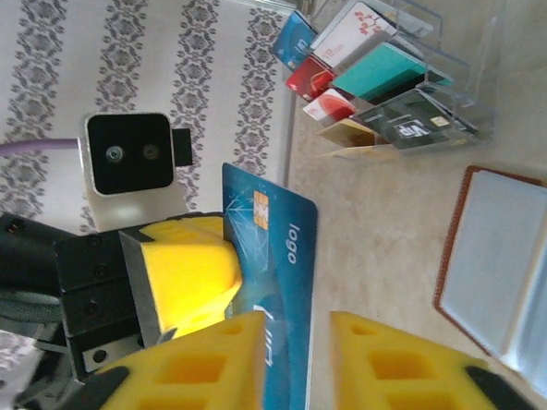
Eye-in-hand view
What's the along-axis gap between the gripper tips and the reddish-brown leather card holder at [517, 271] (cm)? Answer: ~8.2 cm
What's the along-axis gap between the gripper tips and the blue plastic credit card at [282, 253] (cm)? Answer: ~2.0 cm
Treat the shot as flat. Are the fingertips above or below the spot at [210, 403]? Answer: above
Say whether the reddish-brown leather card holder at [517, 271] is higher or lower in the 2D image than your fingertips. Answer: higher
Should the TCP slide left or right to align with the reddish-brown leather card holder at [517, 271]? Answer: right
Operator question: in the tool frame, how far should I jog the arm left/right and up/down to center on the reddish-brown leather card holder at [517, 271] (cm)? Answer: 11.6 cm to the right, 4.7 cm down
